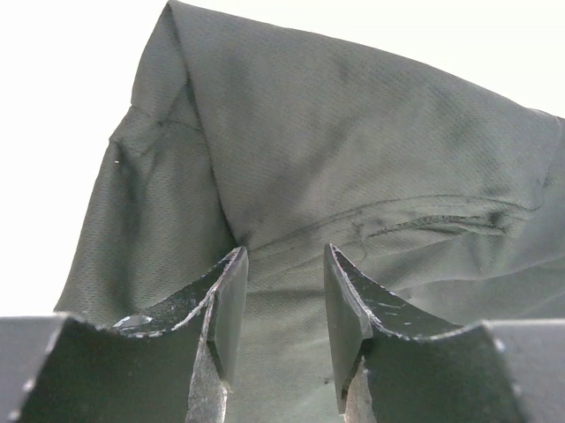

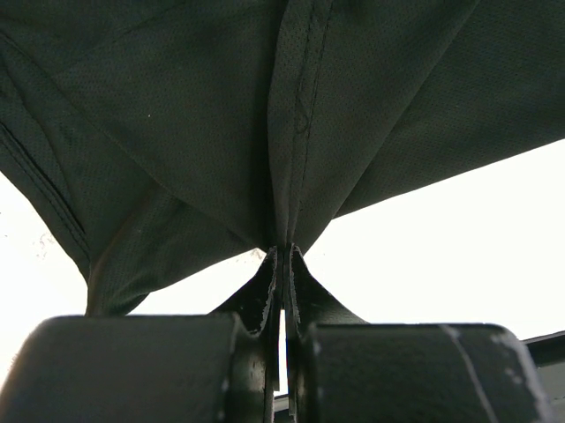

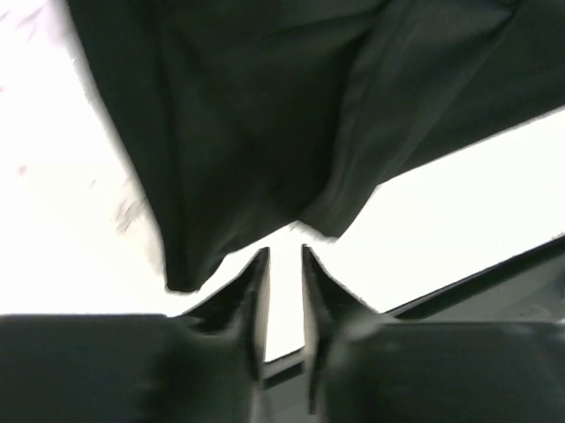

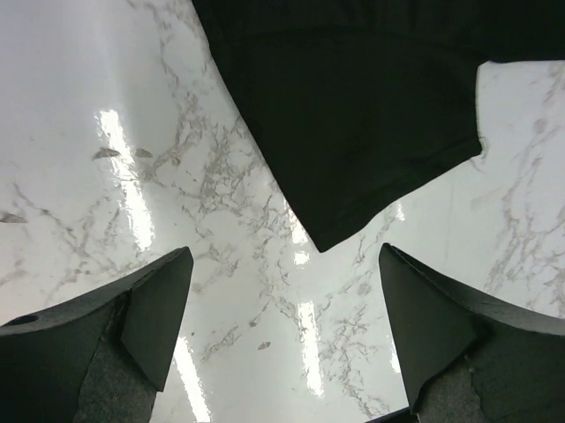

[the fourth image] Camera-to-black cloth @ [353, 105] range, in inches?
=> 8.6 in
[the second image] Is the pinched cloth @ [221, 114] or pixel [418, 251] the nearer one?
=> the pinched cloth @ [221, 114]
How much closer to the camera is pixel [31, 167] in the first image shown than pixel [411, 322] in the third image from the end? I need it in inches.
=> 3.4 in
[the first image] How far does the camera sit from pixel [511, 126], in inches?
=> 6.0 in
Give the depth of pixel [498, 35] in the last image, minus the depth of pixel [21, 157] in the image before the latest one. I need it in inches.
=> 3.1 in
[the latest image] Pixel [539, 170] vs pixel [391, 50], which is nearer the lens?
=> pixel [391, 50]
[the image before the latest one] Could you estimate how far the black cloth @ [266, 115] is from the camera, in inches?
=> 6.8 in
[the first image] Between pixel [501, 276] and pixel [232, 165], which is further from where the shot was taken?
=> pixel [501, 276]
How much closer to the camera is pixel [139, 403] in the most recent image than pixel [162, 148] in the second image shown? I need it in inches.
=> 1.6 in
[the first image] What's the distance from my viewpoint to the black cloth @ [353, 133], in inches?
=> 5.7 in
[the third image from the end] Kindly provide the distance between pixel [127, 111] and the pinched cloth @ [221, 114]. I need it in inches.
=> 1.4 in
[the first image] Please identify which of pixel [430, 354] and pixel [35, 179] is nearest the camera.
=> pixel [430, 354]
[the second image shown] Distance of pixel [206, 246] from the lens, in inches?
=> 6.4 in
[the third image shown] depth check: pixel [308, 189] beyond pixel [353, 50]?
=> yes
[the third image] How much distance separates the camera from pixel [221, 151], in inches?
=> 6.8 in
